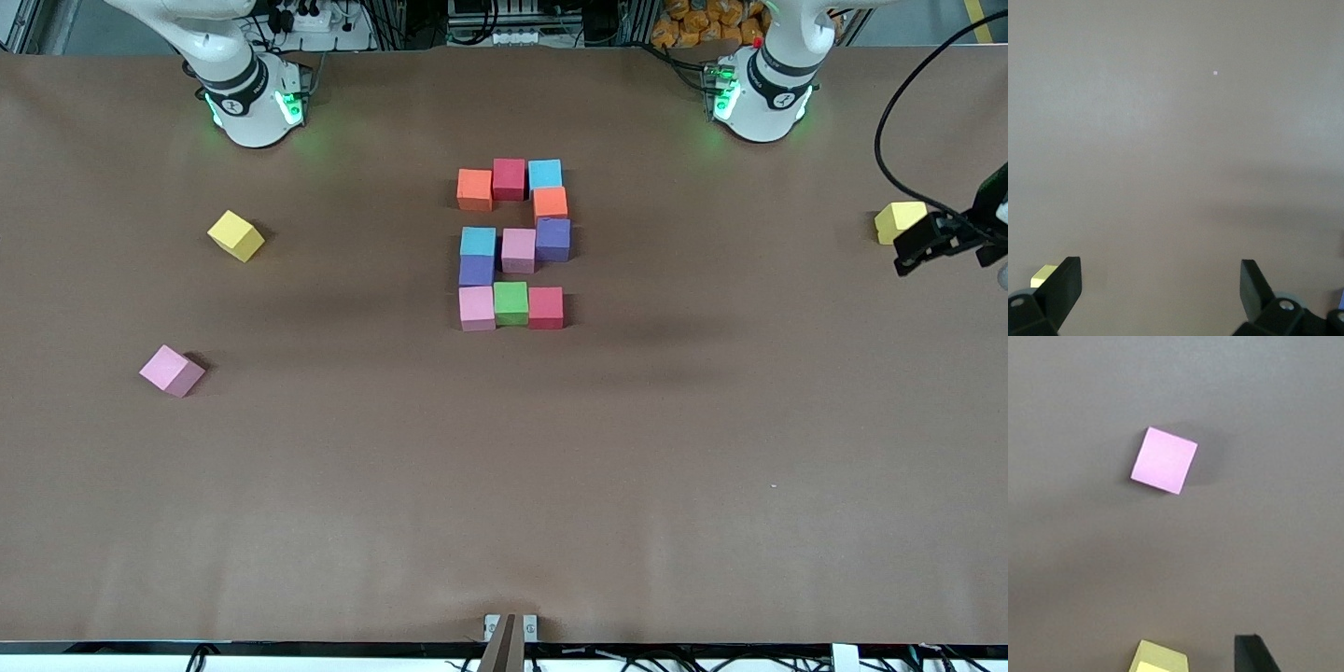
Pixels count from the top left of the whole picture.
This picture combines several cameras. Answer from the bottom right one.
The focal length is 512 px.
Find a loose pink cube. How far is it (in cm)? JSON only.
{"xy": [1165, 460], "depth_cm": 58.4}
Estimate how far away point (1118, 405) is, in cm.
63.8
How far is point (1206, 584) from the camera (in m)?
0.655
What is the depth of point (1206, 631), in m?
0.662
